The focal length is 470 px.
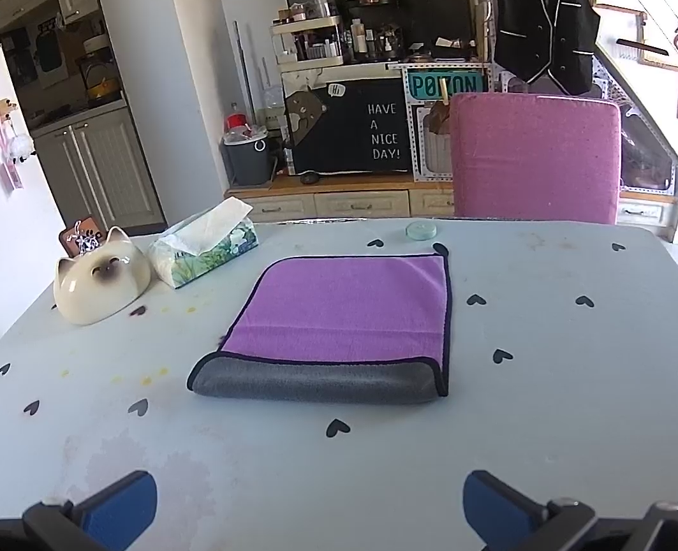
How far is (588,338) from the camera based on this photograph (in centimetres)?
54.6

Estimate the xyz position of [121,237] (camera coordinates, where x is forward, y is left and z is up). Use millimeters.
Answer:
(758, 371, 76)

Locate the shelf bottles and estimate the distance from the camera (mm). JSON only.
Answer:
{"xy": [358, 34], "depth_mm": 2084}

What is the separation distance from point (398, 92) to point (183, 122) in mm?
1121

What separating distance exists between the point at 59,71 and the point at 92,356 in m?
3.072

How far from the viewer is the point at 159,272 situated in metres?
0.788

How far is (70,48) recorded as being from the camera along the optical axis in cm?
255.9

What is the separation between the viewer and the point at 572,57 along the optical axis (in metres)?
1.744

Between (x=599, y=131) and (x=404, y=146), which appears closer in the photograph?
(x=599, y=131)

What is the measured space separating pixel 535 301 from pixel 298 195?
1973 millimetres

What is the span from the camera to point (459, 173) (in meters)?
2.006

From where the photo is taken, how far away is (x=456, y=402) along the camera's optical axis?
0.491 m

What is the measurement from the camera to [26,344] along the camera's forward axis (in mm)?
707

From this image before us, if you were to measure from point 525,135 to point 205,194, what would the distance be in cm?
171.2

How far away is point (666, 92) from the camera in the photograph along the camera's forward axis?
1.745 metres

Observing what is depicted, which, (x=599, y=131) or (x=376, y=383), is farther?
(x=599, y=131)

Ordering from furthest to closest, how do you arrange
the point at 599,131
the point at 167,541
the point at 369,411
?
the point at 599,131
the point at 369,411
the point at 167,541

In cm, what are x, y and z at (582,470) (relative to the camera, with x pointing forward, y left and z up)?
(39.0, -24.1, -17.9)
